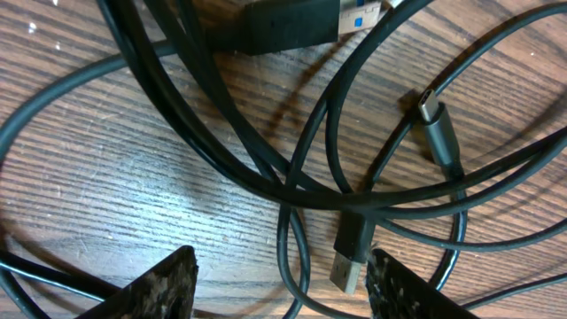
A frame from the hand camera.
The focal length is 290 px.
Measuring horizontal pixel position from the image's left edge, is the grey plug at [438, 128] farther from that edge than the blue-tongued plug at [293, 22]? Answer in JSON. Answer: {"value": "yes"}
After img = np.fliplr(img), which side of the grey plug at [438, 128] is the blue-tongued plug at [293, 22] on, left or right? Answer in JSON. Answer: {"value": "right"}
